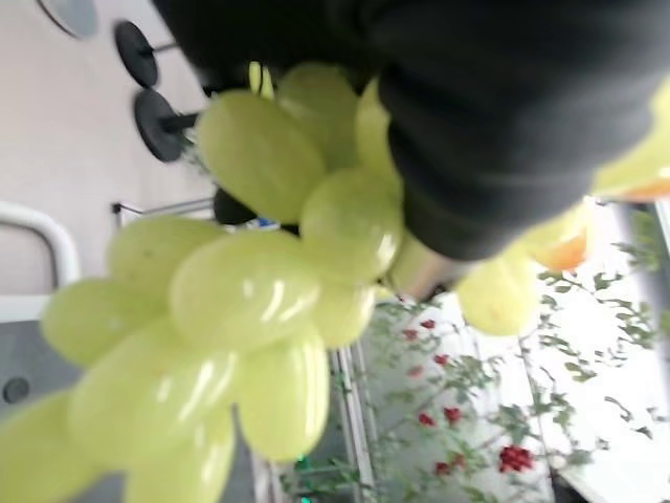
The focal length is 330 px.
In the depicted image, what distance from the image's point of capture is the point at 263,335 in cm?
6.7

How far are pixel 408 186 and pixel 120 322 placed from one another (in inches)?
2.73

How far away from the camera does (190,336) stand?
64 millimetres

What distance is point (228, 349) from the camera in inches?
2.60

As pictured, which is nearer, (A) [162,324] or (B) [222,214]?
(A) [162,324]

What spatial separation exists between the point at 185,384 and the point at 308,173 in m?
0.053

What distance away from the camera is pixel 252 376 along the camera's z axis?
7.6 cm

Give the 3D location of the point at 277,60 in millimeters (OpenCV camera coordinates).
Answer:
(-16, -53, 83)

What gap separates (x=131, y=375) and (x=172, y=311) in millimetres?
13

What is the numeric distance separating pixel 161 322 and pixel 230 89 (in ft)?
0.217

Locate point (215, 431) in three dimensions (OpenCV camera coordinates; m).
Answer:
(-0.029, 0.038, 0.077)

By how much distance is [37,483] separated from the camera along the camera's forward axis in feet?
0.202

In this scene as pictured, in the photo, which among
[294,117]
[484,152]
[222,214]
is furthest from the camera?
[222,214]

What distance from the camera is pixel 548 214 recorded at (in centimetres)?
6.1

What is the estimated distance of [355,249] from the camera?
2.77 inches

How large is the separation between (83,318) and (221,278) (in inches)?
1.48

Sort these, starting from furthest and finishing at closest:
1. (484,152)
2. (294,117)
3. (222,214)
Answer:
(222,214)
(294,117)
(484,152)

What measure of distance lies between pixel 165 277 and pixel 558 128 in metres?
0.084

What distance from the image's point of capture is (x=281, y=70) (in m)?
0.087

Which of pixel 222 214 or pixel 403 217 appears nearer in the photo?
pixel 403 217

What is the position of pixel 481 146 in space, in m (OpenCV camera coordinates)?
(0.023, -0.020, 0.053)

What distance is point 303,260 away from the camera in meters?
0.072

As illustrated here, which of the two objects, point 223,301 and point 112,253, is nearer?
point 223,301
